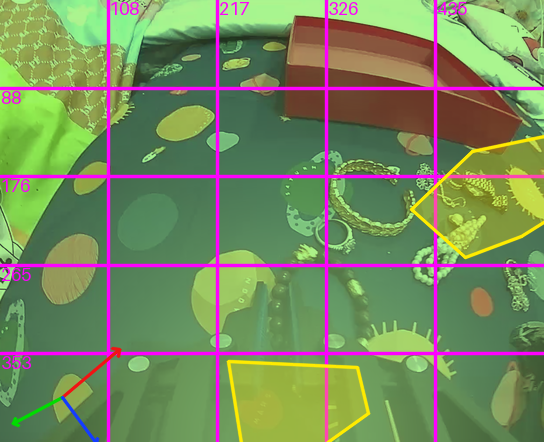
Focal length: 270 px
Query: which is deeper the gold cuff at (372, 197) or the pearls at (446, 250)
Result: The gold cuff
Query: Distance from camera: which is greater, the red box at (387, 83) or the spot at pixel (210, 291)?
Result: The red box at (387, 83)
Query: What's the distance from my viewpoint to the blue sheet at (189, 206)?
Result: 0.160 meters
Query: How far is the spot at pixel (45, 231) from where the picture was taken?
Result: 0.146 meters
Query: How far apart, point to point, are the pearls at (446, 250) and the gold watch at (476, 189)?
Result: 0.080 meters
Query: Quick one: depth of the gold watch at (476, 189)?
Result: 0.166 meters
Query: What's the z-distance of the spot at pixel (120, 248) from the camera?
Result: 0.141 meters
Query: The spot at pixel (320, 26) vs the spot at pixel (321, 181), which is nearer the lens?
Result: The spot at pixel (321, 181)
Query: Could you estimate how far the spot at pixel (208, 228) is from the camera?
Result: 0.151 meters
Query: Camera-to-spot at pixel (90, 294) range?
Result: 0.122 meters
